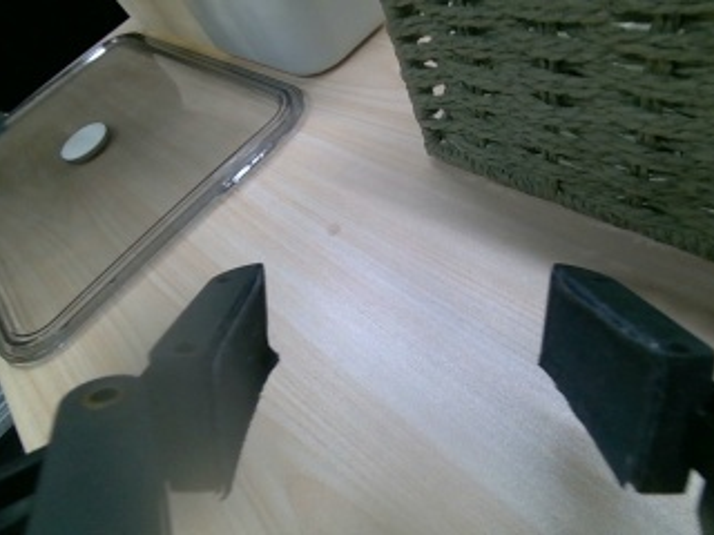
In the actual world, point x=534, y=174 is how far from point x=54, y=230? Round it. Tell me briefly.
=> Straight-line distance, point x=534, y=174 to point x=54, y=230: 27 cm.
What distance is point x=454, y=279 from the camera at? Round it. Use a full sentence.
=> The camera depth at point x=454, y=279 is 17 cm.
For this image, determine the depth of point x=54, y=230. Round it. Use a full sentence.
=> The estimated depth of point x=54, y=230 from the camera is 29 cm.
Between point x=677, y=117 and point x=286, y=137, which is at greater depth? Use a full sentence.
=> Comparing point x=677, y=117 with point x=286, y=137, the object at greater depth is point x=286, y=137.
I need the actual distance from point x=52, y=255 to point x=677, y=117, not the on-screen one. Round it. Use a full sentence.
=> Point x=52, y=255 and point x=677, y=117 sit about 30 cm from each other.
Which of these two is further from the camera: point x=204, y=433, point x=52, y=255? Use a full sentence.
=> Comparing point x=204, y=433 with point x=52, y=255, the object at greater depth is point x=52, y=255.
